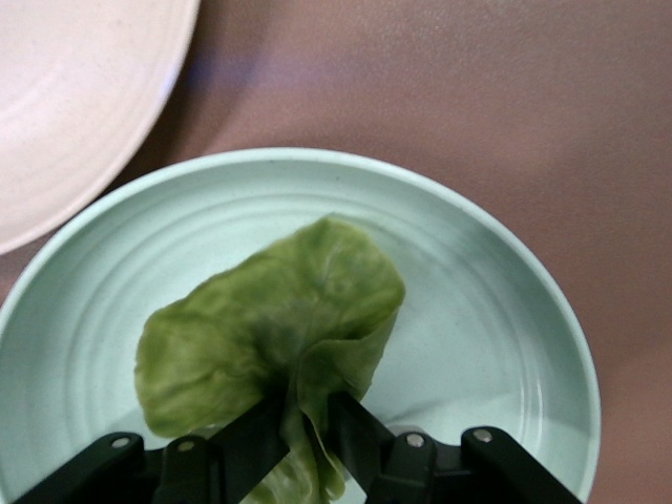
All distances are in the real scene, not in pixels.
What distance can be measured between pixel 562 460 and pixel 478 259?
3.15 inches

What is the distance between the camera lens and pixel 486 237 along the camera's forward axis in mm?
122

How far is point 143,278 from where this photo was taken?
4.94 inches

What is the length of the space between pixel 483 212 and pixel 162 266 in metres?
0.097

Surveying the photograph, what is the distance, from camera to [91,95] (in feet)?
0.371

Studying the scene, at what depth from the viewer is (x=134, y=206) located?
107mm

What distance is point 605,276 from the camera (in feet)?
0.455

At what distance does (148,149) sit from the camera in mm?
130

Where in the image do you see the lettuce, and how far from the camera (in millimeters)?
(273, 336), 132 millimeters

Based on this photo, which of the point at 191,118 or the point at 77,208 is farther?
the point at 191,118

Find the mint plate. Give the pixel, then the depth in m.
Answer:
(494, 315), 0.138 m

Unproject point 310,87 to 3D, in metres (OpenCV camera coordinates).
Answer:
(-0.009, -0.051, 0.125)

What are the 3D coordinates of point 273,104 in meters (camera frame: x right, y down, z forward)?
(-0.020, -0.046, 0.126)

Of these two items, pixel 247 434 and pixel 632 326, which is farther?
pixel 632 326

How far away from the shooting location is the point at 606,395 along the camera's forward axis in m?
0.150

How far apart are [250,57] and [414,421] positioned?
0.137 meters

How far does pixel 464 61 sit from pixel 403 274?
0.225 ft

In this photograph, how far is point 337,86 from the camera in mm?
125
